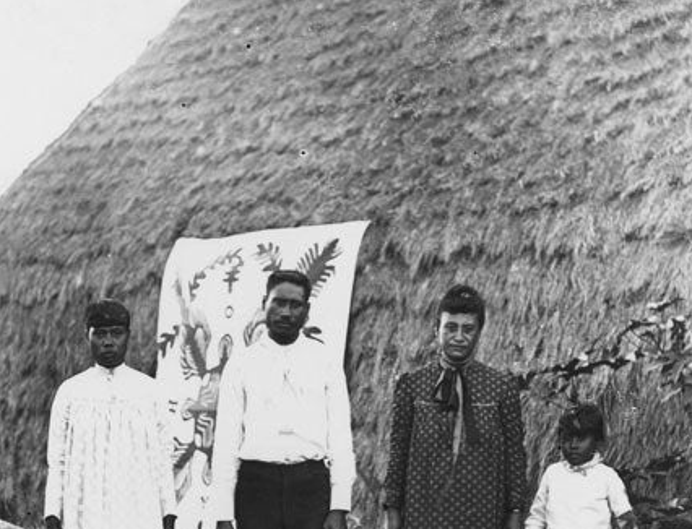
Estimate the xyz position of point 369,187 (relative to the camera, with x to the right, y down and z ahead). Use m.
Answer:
(0.11, -0.38, 7.45)

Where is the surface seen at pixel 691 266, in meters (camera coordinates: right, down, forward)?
(1.36, 0.01, 6.04)

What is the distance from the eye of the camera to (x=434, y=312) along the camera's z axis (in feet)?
22.4

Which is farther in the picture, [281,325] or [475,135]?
[475,135]

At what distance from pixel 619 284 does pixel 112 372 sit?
2.11m

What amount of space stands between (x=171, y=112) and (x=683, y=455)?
14.1ft

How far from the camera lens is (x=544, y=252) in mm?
6523

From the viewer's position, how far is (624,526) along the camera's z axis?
5291mm

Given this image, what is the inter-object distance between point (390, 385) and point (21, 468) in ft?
8.89

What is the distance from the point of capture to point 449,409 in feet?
18.1

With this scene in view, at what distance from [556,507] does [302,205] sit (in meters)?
2.75

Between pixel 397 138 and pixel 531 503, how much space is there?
2304mm

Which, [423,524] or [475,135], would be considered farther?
[475,135]

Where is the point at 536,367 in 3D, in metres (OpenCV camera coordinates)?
(0.80, 0.43, 6.36)

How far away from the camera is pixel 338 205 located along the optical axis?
7.51 meters

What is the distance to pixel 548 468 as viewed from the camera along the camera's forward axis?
5659mm

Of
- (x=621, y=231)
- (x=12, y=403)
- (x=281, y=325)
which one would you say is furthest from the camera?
(x=12, y=403)

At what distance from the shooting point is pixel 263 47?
8814 mm

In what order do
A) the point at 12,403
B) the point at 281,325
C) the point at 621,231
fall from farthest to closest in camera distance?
the point at 12,403 → the point at 621,231 → the point at 281,325

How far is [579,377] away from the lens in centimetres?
616

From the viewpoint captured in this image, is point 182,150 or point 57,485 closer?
point 57,485

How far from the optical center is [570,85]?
7.07 meters

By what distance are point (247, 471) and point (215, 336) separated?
2.21 metres
